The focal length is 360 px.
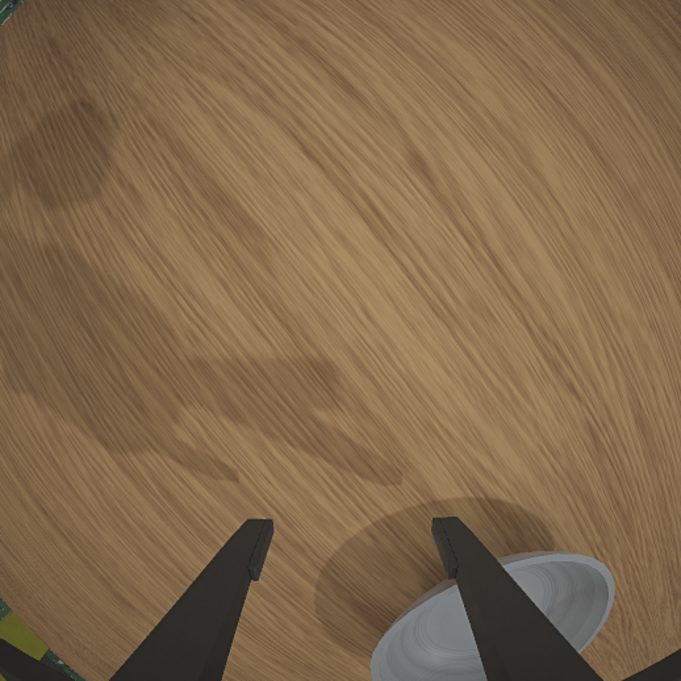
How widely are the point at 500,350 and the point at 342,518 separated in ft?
0.246

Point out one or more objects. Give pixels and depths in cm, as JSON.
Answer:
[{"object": "bowl", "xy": [445, 638], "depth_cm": 11.3}]

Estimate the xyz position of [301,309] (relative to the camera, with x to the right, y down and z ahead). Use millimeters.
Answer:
(-11, -9, 105)

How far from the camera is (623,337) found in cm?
10.2

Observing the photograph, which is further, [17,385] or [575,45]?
[17,385]

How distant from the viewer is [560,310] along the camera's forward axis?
102 mm

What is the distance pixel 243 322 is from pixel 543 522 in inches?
5.05

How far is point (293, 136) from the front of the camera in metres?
0.100

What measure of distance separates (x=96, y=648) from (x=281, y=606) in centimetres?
15.3

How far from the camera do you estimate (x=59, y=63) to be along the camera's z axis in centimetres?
9.8

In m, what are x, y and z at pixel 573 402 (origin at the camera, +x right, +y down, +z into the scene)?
(0.079, 0.021, 0.105)

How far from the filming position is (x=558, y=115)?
95 mm

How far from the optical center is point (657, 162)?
9.4 centimetres

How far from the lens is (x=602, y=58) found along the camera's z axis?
0.296ft

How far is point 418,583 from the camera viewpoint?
0.114 meters

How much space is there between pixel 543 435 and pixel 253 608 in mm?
131
